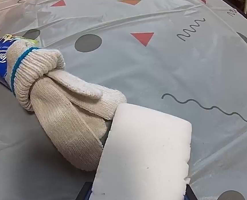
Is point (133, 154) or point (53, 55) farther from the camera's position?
point (53, 55)

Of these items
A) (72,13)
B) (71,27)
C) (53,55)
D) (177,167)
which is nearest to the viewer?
(177,167)

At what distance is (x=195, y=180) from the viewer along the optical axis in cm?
11.3

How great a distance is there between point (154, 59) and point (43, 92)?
0.364ft

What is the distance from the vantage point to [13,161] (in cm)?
12.6

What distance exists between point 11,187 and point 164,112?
0.478 feet

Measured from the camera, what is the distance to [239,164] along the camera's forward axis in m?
0.117

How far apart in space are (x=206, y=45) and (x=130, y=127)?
5.90 inches

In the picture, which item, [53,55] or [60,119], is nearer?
[60,119]

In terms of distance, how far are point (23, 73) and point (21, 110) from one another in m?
0.047

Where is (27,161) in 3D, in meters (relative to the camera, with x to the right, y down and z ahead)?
(-0.082, 0.047, 0.125)

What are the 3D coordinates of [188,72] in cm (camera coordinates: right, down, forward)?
(6.4, -2.9, 16.8)

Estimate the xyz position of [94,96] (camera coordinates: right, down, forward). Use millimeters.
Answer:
(-21, -3, 128)

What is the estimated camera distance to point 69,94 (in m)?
0.128

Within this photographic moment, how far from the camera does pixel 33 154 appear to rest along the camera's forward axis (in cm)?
12.9

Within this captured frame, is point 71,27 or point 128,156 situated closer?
point 128,156

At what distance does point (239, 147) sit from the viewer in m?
0.125

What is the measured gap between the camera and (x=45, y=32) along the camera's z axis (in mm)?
211

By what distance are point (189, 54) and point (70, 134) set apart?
149mm

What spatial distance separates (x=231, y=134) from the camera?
0.132m

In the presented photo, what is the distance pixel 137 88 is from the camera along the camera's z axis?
0.519 feet

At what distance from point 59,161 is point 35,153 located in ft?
0.079

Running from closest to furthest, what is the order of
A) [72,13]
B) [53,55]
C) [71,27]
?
[53,55], [71,27], [72,13]
